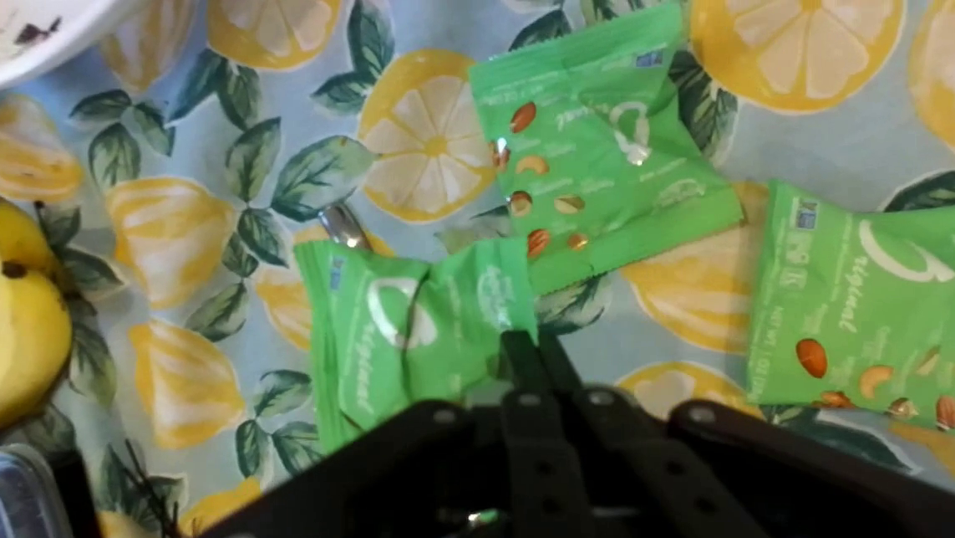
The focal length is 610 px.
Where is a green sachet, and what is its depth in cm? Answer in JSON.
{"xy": [611, 185], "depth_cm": 24.7}
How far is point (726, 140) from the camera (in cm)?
24.4
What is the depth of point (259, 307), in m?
0.31
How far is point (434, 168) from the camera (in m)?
0.28
